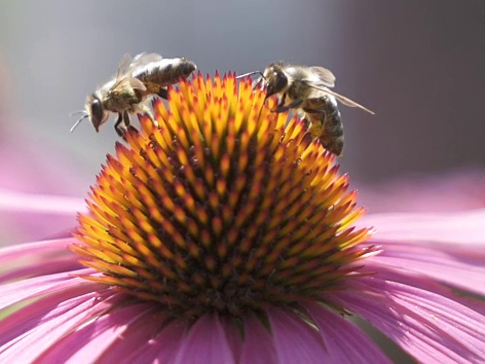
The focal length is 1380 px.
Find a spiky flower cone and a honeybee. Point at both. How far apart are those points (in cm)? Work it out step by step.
Spiky flower cone: pixel (221, 207), depth ~ 15.3 cm
Honeybee: pixel (308, 99), depth ~ 16.6 cm
Offset across the image ~ 1.7 cm
Depth offset = 16.6 - 15.3 = 1.3 cm
Total distance = sqrt(offset across the image**2 + depth offset**2) = sqrt(1.7**2 + 1.3**2) = 2.1 cm
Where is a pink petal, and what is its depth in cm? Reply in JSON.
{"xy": [14, 198], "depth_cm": 19.3}
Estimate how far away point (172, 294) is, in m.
0.15
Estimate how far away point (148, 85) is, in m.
0.17
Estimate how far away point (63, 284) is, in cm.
15.6
